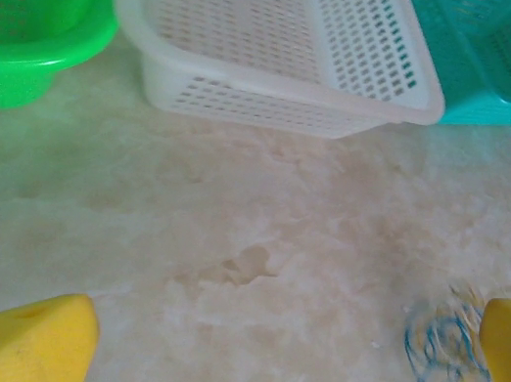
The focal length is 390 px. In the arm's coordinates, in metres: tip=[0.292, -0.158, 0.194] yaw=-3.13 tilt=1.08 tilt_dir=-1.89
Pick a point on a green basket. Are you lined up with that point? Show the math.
Green basket: at (47, 21)
Where the gripper would land if it went straight down: (130, 365)
Gap right in the picture: about -0.108 m
Gap up in the picture: about 0.221 m
Picture right, in the arm's axes = (cos(yaw), sin(yaw)) = (cos(-3.13), sin(-3.13)) = (-1.000, -0.012)
Picture up, in the arm's axes = (-sin(yaw), cos(yaw)) = (0.012, -1.000)
Move = gap right * picture right + gap up * picture up = -0.108 * (-1.000, -0.012) + 0.221 * (0.012, -1.000) = (0.111, -0.220) m
Target = tip + move = (0.292, -0.158) + (0.111, -0.220) = (0.403, -0.378) m
Length of the move = sqrt(0.111^2 + (-0.220)^2) = 0.246 m
Lined up (within 0.02 m)? 0.246 >= 0.02, so no
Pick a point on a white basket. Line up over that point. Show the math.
White basket: at (282, 33)
Where the gripper would land if it went straight down: (130, 365)
Gap right in the picture: about 0.088 m
Gap up in the picture: about 0.326 m
Picture right, in the arm's axes = (cos(yaw), sin(yaw)) = (cos(-3.13), sin(-3.13)) = (-1.000, -0.012)
Picture up, in the arm's axes = (-sin(yaw), cos(yaw)) = (0.012, -1.000)
Move = gap right * picture right + gap up * picture up = 0.088 * (-1.000, -0.012) + 0.326 * (0.012, -1.000) = (-0.084, -0.327) m
Target = tip + move = (0.292, -0.158) + (-0.084, -0.327) = (0.208, -0.485) m
Length of the move = sqrt((-0.084)^2 + (-0.327)^2) = 0.338 m
Lined up to begin with (within 0.02 m)? 0.338 >= 0.02, so no
